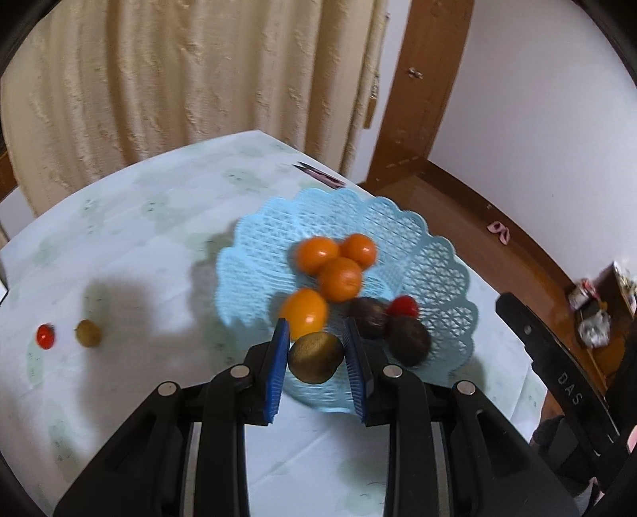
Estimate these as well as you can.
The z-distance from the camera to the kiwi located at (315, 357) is 10.6 centimeters.
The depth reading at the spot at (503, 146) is 144.8 centimeters.
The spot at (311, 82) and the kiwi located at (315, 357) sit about 82.2 centimeters from each other.
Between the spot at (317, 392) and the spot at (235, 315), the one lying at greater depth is the spot at (235, 315).
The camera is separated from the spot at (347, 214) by 26.1 centimeters.
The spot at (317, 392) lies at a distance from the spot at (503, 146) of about 233.0 centimeters.
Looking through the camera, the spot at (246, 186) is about 33.3 centimeters away.
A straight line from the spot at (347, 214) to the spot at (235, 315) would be 16.2 centimeters long.
